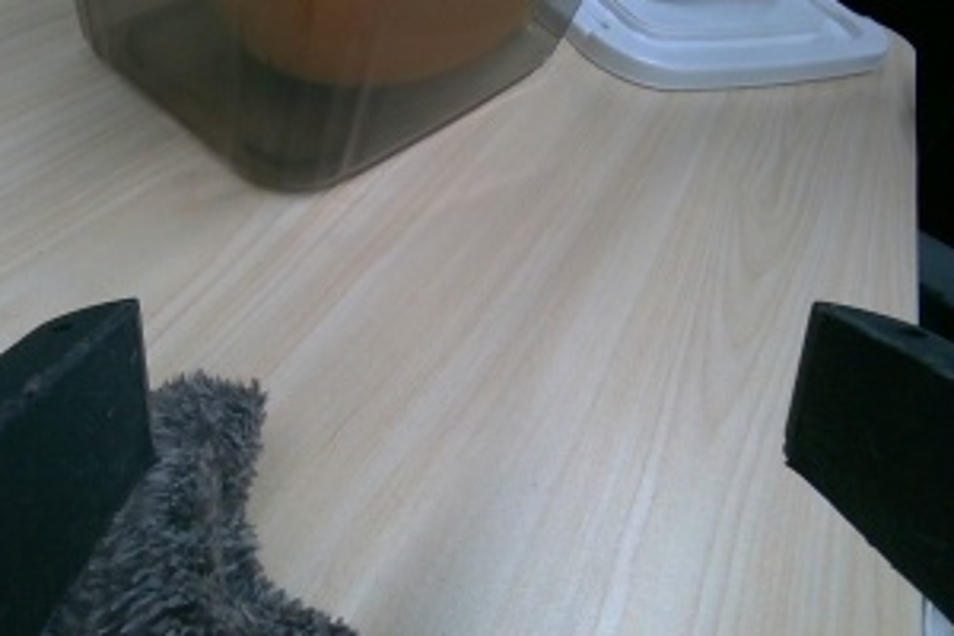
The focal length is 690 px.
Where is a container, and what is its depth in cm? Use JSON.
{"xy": [316, 20], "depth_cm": 19.4}
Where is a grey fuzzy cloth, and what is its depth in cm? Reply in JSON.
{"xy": [176, 599], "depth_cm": 11.5}
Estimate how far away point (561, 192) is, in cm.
27.8
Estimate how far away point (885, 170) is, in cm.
35.3
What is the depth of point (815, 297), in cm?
27.1
